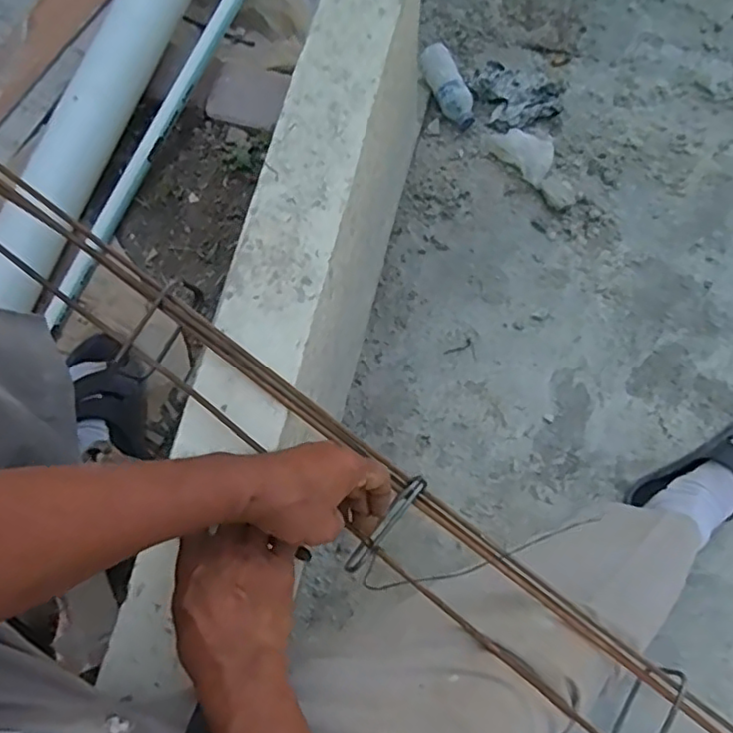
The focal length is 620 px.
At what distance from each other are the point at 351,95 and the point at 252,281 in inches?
8.99

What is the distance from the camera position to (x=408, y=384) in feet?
3.342

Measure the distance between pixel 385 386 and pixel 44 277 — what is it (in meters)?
0.524

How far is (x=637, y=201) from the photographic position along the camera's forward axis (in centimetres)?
109.8

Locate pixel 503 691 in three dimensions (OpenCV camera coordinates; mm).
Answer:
(114, 271, 518)

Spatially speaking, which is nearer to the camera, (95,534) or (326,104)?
(95,534)

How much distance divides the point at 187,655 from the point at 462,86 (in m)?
1.024

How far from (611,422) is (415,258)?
422 millimetres

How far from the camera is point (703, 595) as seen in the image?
0.909m

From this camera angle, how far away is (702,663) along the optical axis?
917 millimetres

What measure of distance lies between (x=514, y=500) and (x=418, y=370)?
25.5 cm

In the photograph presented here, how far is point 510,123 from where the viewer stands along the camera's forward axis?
1108mm

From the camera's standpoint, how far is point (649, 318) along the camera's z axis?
3.419ft

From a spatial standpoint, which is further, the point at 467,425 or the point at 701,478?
the point at 467,425

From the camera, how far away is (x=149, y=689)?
0.528 m

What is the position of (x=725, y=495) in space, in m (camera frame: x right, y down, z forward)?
(0.493, 0.178, 0.854)

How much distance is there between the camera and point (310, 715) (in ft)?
1.584

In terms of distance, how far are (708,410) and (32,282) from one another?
102.8 centimetres

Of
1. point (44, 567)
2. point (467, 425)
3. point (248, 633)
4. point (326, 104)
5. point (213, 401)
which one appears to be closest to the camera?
point (44, 567)

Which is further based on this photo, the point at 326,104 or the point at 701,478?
the point at 701,478

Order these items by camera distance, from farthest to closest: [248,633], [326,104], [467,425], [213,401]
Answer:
[467,425] → [326,104] → [213,401] → [248,633]

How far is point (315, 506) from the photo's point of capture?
455 millimetres

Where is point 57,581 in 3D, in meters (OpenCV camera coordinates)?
(-0.175, 0.122, 0.352)
